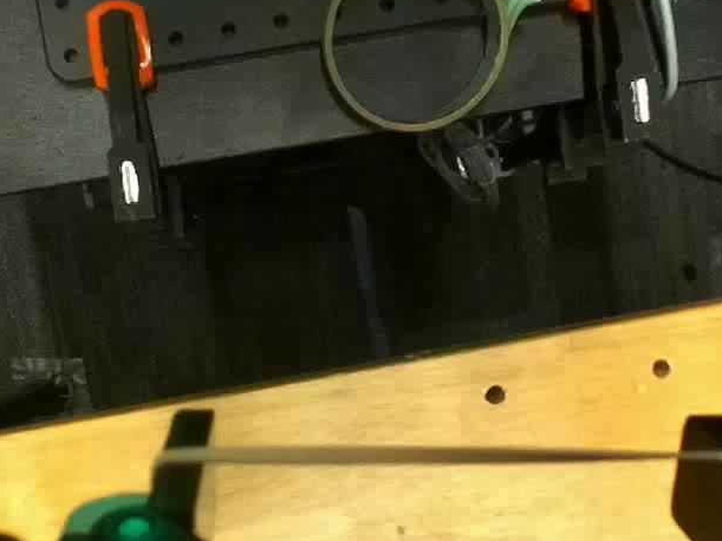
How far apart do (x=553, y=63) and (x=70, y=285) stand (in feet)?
3.66

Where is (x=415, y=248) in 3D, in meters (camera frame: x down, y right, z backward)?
(-0.034, 0.085, -1.418)

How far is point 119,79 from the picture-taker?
0.41m

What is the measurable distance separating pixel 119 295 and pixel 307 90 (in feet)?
3.41

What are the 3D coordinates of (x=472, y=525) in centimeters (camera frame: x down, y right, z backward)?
(12.9, 5.6, -43.9)

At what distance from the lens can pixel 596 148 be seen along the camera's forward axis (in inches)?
18.51

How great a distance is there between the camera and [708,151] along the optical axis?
1432mm

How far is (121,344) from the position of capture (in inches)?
55.31

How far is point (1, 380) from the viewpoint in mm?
1400

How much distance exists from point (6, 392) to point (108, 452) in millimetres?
1081

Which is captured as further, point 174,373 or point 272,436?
point 174,373

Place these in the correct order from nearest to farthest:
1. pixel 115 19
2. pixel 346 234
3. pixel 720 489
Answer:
pixel 720 489
pixel 115 19
pixel 346 234

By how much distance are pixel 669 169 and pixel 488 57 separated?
108.1cm

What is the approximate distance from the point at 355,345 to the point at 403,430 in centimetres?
98.7

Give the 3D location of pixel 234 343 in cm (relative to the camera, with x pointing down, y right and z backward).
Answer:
(12.0, -20.9, -141.3)

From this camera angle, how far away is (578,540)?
1.452 ft

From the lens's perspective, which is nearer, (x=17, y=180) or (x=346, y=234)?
(x=17, y=180)

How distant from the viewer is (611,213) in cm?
143.0

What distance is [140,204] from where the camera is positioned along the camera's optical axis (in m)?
0.41

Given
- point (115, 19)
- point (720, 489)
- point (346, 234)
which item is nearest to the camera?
point (720, 489)

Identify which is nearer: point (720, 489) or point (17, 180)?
point (720, 489)

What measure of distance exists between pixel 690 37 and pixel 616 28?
4.3 cm

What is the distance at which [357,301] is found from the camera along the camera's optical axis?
1419 mm
